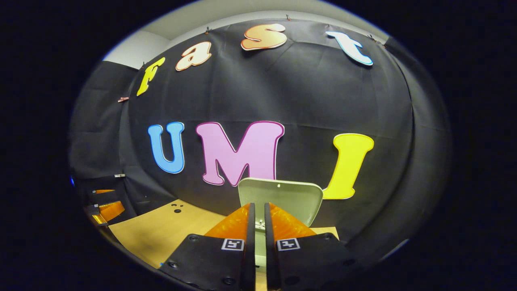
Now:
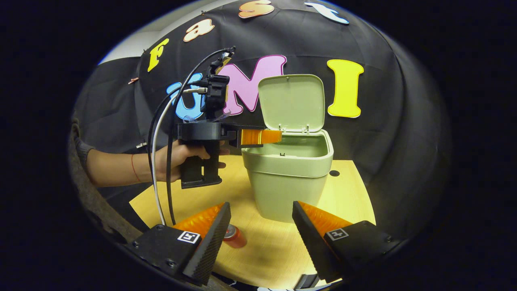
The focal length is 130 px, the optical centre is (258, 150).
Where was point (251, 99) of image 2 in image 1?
[233, 174]
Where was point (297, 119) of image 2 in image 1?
hidden
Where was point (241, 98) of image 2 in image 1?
[223, 170]
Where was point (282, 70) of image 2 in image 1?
[276, 147]
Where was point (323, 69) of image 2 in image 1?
[327, 147]
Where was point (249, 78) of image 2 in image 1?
[235, 149]
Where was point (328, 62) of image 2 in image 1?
[336, 138]
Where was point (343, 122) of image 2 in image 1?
[334, 202]
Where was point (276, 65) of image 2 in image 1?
[269, 138]
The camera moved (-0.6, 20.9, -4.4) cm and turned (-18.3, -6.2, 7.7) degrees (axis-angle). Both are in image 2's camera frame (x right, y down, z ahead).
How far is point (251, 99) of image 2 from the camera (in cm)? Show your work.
Match in image 1: (233, 174)
Lens distortion: too large to triangulate
Depth ≈ 55.2 cm
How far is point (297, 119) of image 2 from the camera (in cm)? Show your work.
Match in image 1: hidden, so can't triangulate
Depth ≈ 37.1 cm
